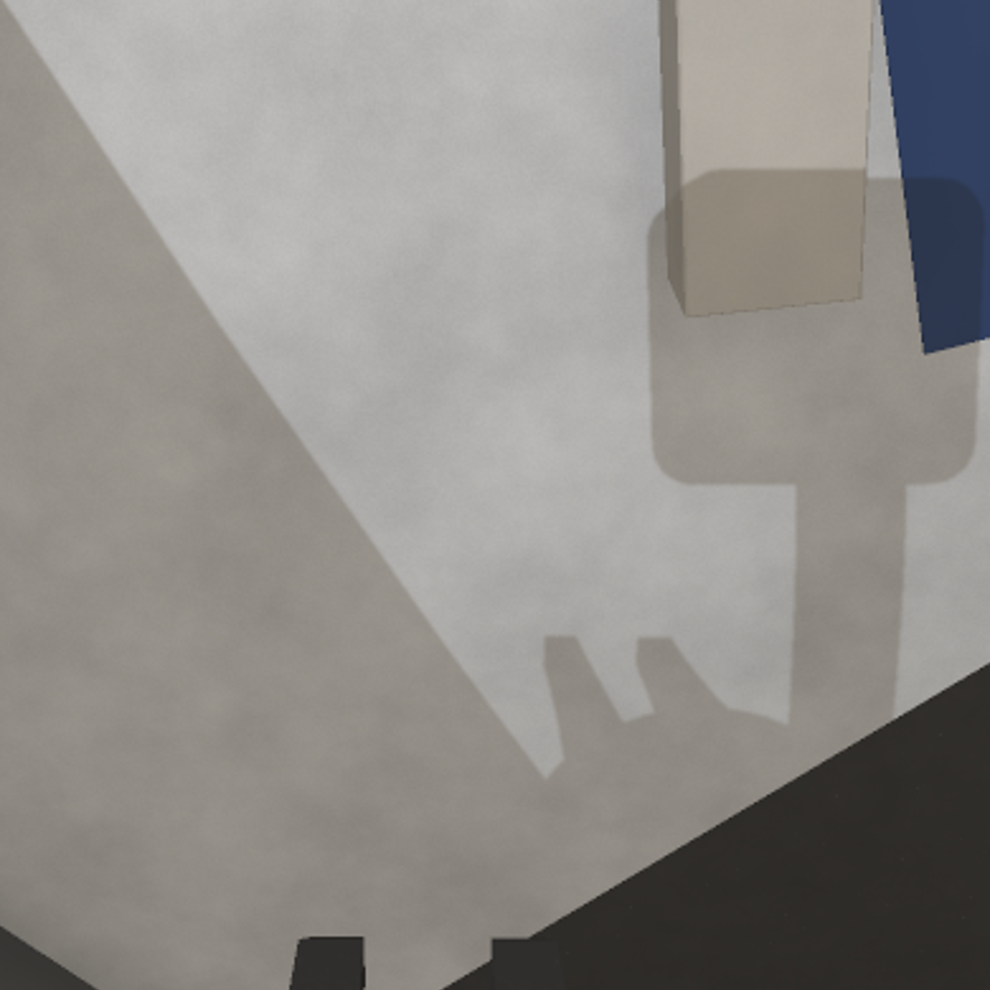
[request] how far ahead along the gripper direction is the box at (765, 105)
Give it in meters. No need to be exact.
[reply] around 0.22 meters
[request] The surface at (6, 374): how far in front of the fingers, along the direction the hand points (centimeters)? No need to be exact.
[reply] around 26 centimeters
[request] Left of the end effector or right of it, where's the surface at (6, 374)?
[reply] left
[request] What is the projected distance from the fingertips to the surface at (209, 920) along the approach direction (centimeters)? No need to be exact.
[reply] around 27 centimeters
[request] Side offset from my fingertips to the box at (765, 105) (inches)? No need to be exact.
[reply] right 3 inches
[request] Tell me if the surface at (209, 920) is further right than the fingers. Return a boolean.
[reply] false
